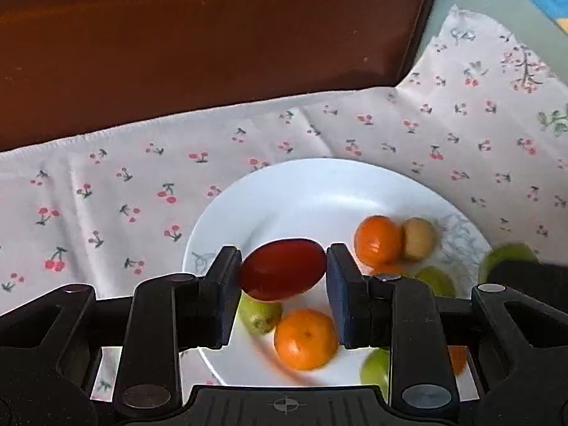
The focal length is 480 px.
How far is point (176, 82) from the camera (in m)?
0.345
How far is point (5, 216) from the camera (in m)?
0.264
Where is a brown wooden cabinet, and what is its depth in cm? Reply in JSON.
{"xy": [158, 18], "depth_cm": 30.1}
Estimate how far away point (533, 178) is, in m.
0.361
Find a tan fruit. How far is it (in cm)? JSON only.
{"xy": [419, 237], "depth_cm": 28.5}
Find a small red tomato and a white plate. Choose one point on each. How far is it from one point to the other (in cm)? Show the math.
Small red tomato: at (282, 270), depth ≈ 14.2 cm
White plate: at (319, 190), depth ≈ 32.5 cm
Gap across the image ≈ 2.4 cm
Depth gap = 32.5 - 14.2 = 18.3 cm
Total distance = √(gap across the image² + depth gap²) = √(2.4² + 18.3²) = 18.5 cm
